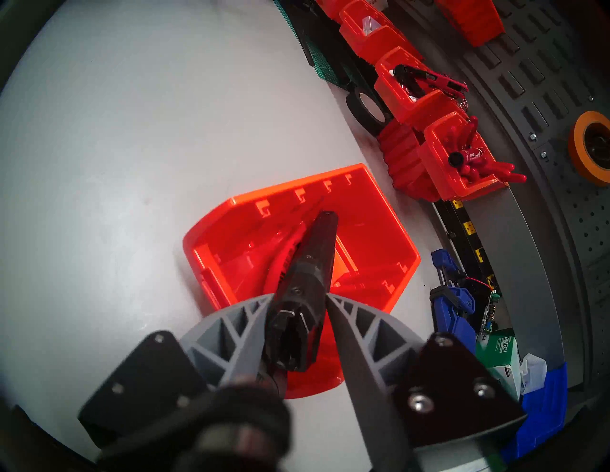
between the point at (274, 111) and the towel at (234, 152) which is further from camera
not in frame
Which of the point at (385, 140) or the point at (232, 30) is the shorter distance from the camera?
point at (232, 30)
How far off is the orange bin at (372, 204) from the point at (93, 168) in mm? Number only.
218
